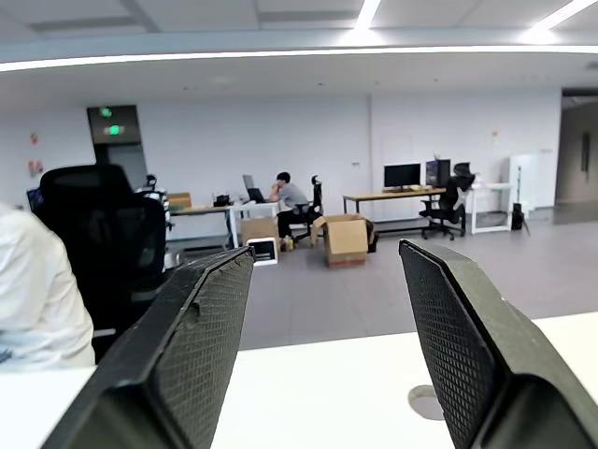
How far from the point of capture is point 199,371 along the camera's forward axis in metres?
0.062

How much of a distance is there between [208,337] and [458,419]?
0.195 ft

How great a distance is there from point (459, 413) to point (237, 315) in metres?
0.062

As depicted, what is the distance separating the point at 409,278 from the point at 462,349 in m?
0.033

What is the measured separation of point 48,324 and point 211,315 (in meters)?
0.953

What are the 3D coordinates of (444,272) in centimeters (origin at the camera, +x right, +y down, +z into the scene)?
(3.3, 0.8, 6.9)

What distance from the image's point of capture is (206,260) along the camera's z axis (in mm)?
77

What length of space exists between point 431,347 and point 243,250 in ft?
0.206

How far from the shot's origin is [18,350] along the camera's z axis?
695mm

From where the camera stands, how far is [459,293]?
6.3 centimetres

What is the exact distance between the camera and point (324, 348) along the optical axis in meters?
0.415

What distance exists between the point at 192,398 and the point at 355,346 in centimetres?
38.8

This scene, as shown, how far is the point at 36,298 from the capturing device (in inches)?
27.49

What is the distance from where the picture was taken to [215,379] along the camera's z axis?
0.069 metres

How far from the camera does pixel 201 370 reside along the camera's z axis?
0.063 m

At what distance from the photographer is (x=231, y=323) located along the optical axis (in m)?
0.080

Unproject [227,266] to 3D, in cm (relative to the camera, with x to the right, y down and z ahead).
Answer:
(-2.3, 0.7, 7.9)

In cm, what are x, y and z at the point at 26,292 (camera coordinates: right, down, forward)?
(-68.0, 12.5, 67.6)
